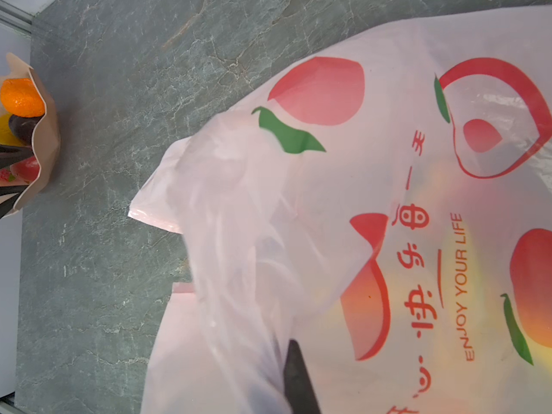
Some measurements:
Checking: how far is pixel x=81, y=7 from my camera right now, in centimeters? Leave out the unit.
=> 47.9
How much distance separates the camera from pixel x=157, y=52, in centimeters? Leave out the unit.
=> 37.4
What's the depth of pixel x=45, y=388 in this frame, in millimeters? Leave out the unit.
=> 469
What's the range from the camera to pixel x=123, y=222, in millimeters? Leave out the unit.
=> 390
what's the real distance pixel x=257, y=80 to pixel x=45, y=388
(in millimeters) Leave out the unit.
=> 553
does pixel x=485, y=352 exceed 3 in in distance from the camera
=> yes
